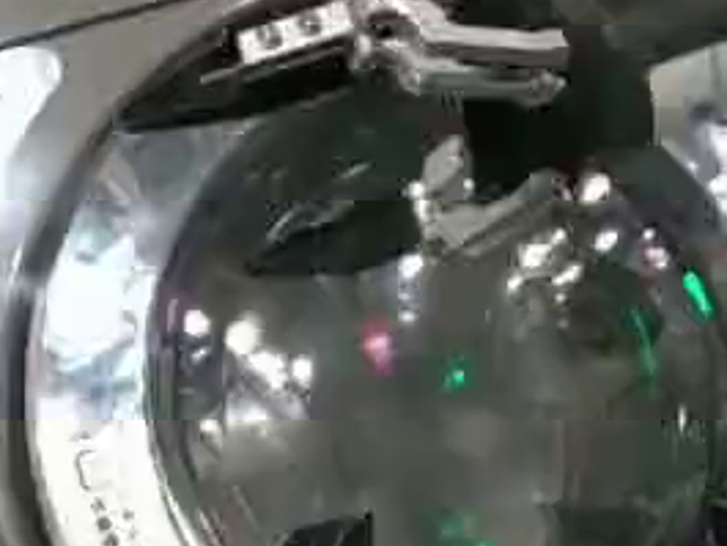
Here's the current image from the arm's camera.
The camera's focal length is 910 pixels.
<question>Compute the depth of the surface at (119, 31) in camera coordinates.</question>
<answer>Maybe 63.6 centimetres.</answer>
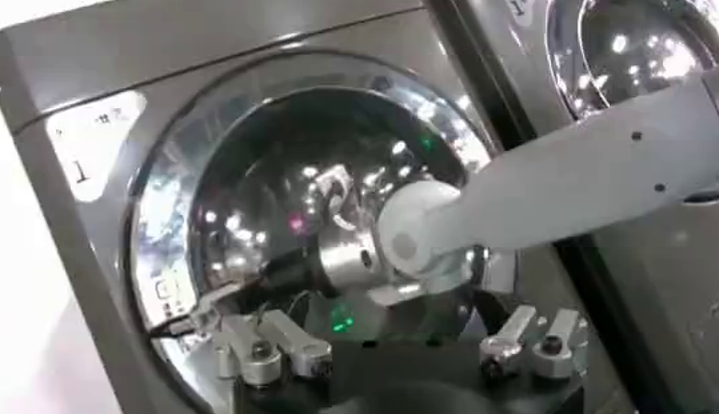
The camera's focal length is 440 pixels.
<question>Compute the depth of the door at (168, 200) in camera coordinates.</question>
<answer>Maybe 55.9 centimetres.</answer>
